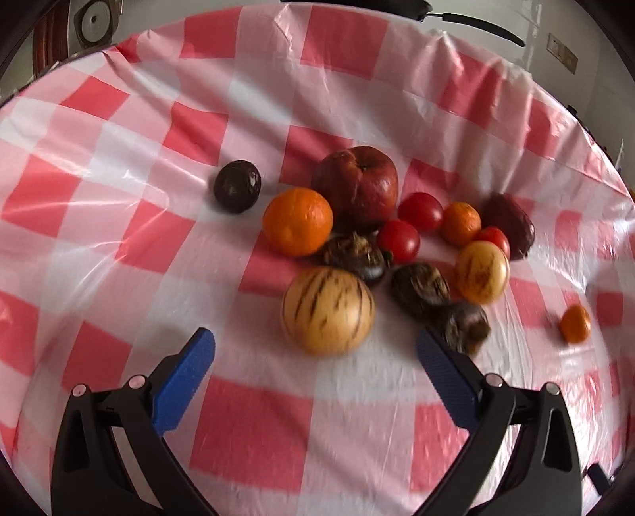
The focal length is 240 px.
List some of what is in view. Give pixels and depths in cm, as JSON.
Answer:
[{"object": "apple", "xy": [357, 187], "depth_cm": 15.3}, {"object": "striped yellow melon", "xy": [328, 310], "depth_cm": 10.0}, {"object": "checked tablecloth", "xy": [119, 159], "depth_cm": 13.0}]

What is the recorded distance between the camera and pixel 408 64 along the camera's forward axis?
0.126 metres

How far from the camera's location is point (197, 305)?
138mm

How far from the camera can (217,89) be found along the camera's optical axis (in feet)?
0.508

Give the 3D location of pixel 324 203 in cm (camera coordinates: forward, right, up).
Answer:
(14.8, 0.4, 3.6)

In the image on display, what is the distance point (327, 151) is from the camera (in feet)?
0.632

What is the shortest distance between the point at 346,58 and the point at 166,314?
0.217 meters

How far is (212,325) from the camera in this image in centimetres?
13.1

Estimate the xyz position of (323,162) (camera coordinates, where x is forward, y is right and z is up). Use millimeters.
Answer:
(162, 4, 70)

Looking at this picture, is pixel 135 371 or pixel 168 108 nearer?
pixel 135 371

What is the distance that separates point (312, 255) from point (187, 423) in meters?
0.134

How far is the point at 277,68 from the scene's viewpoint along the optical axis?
14.3 centimetres

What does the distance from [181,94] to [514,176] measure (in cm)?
32.3

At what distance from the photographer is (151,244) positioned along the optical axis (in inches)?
6.28

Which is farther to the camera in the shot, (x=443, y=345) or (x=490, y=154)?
(x=490, y=154)

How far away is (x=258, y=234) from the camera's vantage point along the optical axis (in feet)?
0.590

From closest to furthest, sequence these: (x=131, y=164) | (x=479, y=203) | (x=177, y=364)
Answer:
(x=177, y=364)
(x=131, y=164)
(x=479, y=203)

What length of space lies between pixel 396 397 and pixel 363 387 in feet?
0.067
